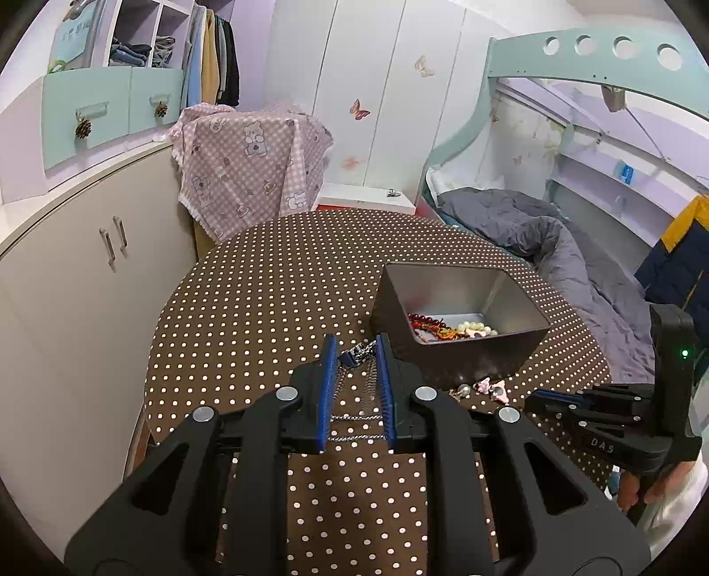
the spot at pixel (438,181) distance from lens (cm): 156.8
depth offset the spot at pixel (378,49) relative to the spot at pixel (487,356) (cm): 101.2
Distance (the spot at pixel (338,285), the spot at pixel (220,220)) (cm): 86.9
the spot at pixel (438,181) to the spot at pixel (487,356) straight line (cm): 157.4
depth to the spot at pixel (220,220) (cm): 97.2
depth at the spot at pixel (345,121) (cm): 146.0
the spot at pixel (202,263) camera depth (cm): 29.3
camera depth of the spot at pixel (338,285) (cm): 30.6
